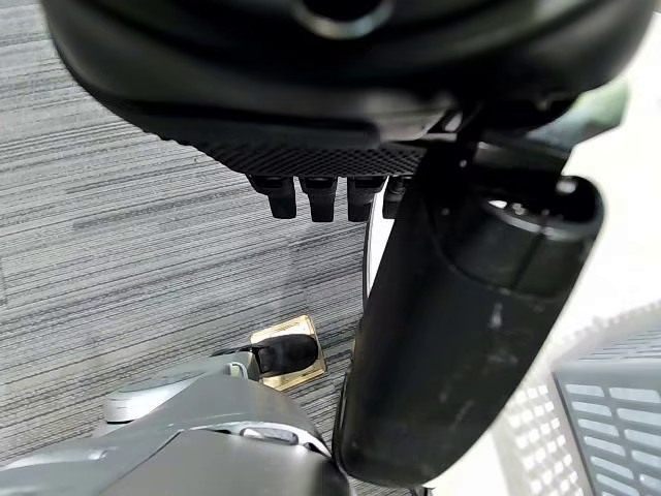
Question: Which is the more distant of point (x=248, y=324) and point (x=646, y=393)?
Answer: Point (x=248, y=324)

Question: Is point (x=477, y=463) farther from the camera than point (x=633, y=284), or is it the other way around?
Answer: Point (x=633, y=284)

Question: Looking at this photo, what's the depth of point (x=312, y=189)? Answer in centimetres.
Answer: 12.7 cm

Question: Work out how far point (x=573, y=381) is from the camera's viewpoint. Answer in centimetres.
Answer: 25.0 cm

Question: Tell me the distance between point (x=633, y=284) and point (x=248, y=324). Answer in centimetres.
Answer: 56.9 cm

Question: How far does the camera sit from point (x=620, y=362)? Answer in centimetres.
Answer: 21.5 cm

